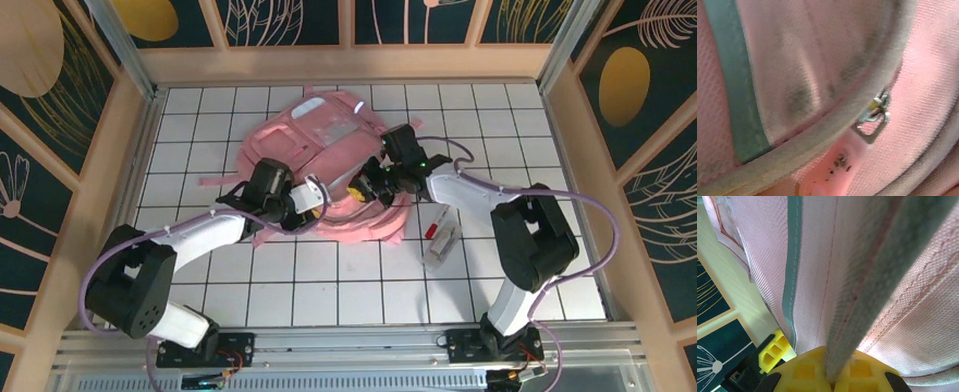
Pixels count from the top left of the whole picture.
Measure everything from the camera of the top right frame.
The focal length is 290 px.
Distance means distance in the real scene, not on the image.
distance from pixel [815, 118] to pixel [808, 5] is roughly 0.037 m
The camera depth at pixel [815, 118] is 0.080 m.
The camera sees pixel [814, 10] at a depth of 0.092 m.
